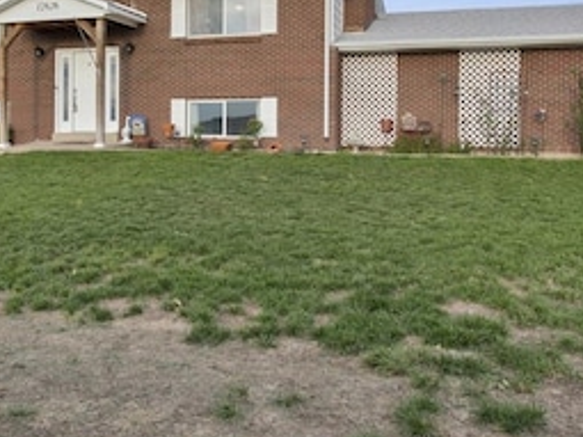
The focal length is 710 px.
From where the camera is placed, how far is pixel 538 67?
15.5 m

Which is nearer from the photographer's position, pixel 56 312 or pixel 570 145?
pixel 56 312

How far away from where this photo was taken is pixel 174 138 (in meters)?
16.5

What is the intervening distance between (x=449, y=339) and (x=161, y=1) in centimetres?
1422

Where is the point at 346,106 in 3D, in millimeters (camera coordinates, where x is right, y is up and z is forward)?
(1234, 2643, 16391)

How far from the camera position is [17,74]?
17093 millimetres

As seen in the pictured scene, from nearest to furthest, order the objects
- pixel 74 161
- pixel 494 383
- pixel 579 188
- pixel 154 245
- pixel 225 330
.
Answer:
pixel 494 383 < pixel 225 330 < pixel 154 245 < pixel 579 188 < pixel 74 161

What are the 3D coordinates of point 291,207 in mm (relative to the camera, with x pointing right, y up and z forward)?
(-24, 167, 8395)

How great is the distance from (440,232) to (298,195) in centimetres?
273

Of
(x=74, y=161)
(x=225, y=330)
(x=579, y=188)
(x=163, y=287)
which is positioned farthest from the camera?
(x=74, y=161)

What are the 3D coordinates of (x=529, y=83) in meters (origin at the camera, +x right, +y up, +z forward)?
(5.09, 2.98, 15.57)

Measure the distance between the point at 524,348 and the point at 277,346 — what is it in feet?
4.22

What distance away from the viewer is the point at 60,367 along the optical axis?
3706 millimetres

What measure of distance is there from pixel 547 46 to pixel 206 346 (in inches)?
532

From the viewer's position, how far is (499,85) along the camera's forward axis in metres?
15.7

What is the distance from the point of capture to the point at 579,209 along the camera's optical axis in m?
8.45

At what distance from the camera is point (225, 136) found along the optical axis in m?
16.4

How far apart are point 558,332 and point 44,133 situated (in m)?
15.2

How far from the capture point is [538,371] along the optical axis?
3.68m

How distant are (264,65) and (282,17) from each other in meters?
1.18

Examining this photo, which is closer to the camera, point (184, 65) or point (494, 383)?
point (494, 383)

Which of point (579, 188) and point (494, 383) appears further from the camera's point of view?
point (579, 188)

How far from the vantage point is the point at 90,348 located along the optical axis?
13.0 feet
